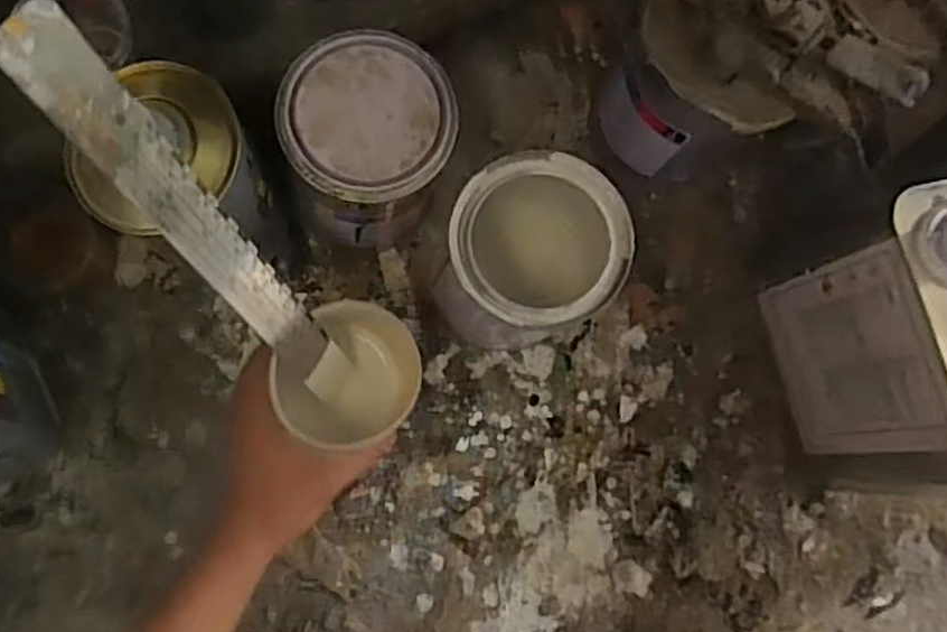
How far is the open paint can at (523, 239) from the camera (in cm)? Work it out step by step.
Endpoints: (447, 249), (635, 249)
Actual size ≈ 12.7 cm
Size in the image = 635 - 447 = 188 px
Focal length ≈ 780 px
Depth = focal length * actual size / size in the image = 780 * 12.7 / 188 = 52.7 cm
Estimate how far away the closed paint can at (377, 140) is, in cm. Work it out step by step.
Endpoints: (366, 30), (366, 251)
Actual size ≈ 15.0 cm
Size in the image = 251 - 30 = 221 px
Depth = focal length * actual size / size in the image = 780 * 15.0 / 221 = 52.9 cm
